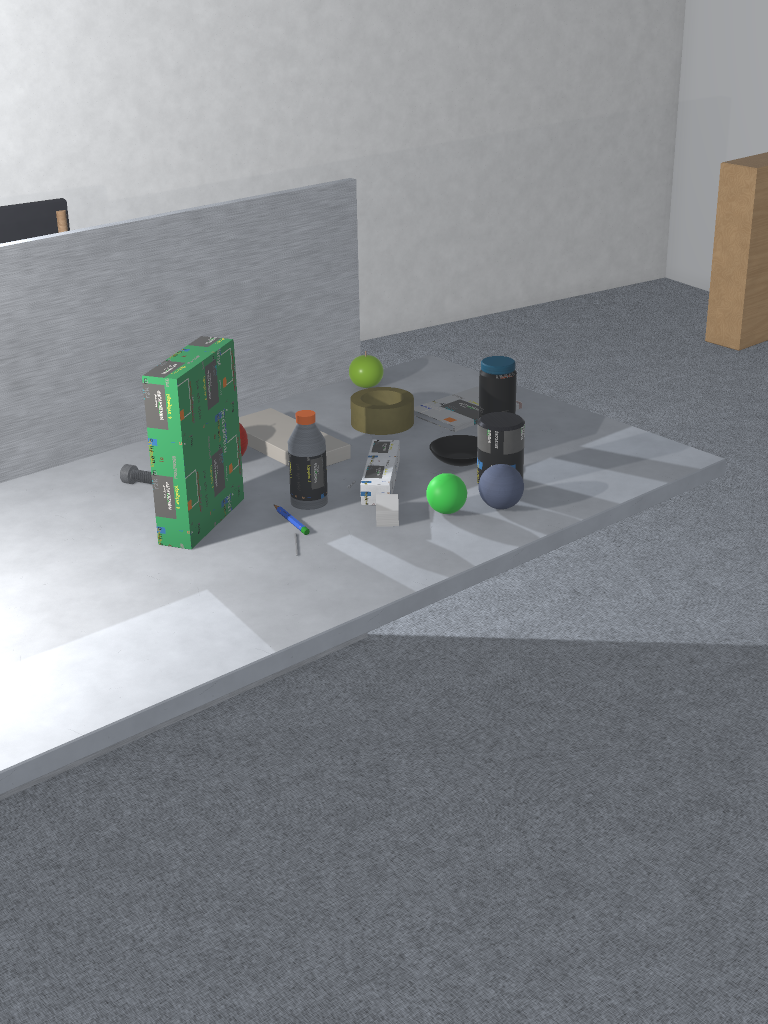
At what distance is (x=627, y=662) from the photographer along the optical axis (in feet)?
10.31

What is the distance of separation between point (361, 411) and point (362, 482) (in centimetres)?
29.4

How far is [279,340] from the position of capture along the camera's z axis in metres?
2.80

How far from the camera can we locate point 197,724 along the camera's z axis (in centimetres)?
294.2

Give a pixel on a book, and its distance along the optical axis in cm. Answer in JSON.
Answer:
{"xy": [454, 410], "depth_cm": 244.6}

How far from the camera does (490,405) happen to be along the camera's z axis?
2.30 metres

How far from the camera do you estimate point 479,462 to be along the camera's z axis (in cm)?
215.0

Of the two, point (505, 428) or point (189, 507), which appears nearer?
point (189, 507)

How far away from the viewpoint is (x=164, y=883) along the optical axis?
97.71 inches

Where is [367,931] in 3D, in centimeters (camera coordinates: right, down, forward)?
(-2.9, 72.8, 236.1)

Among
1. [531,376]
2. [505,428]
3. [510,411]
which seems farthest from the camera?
[531,376]

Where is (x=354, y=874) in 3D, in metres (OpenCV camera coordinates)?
(-0.054, 0.665, 2.496)

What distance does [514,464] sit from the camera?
6.996 feet

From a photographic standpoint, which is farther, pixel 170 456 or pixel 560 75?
pixel 560 75

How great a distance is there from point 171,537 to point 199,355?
268 millimetres

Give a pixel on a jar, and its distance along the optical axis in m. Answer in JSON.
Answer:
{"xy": [497, 385], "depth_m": 2.279}

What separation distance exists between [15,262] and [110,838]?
1.09 m

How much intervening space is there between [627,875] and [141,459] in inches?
45.34

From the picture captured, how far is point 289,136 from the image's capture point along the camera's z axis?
190.13 inches
